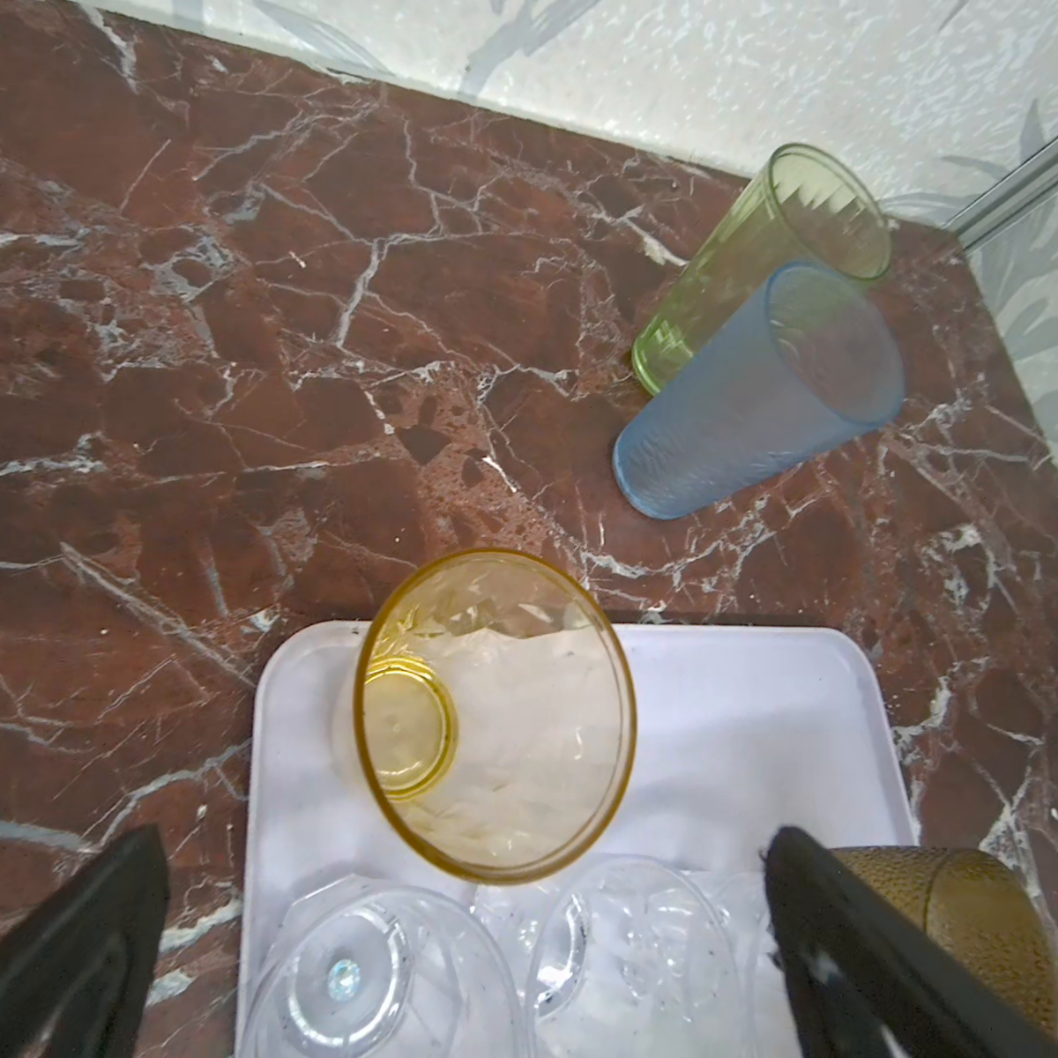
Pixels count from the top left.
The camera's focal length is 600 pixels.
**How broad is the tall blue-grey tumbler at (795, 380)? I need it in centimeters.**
7.2

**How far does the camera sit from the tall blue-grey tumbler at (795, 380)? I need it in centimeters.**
25.5

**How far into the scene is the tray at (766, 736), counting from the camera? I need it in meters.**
0.359

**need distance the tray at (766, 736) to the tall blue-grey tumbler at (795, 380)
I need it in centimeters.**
20.9

